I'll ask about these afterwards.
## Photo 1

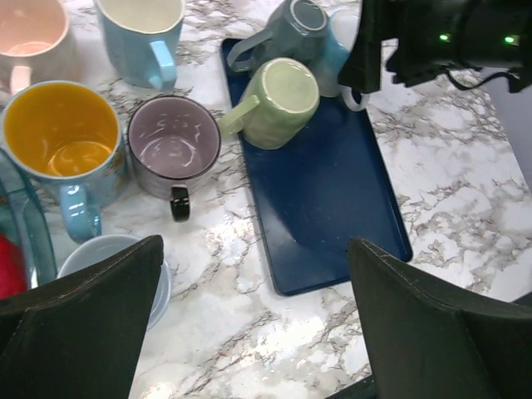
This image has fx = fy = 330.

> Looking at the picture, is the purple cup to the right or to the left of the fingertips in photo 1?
left
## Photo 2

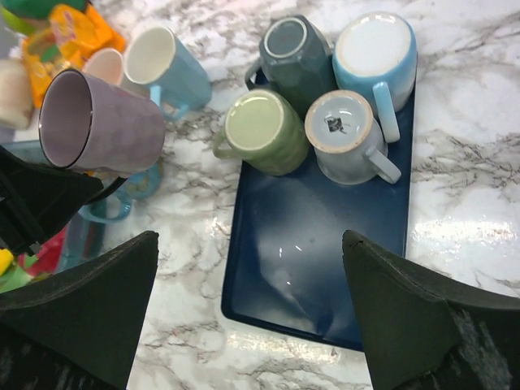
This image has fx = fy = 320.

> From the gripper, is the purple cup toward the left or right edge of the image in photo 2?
left
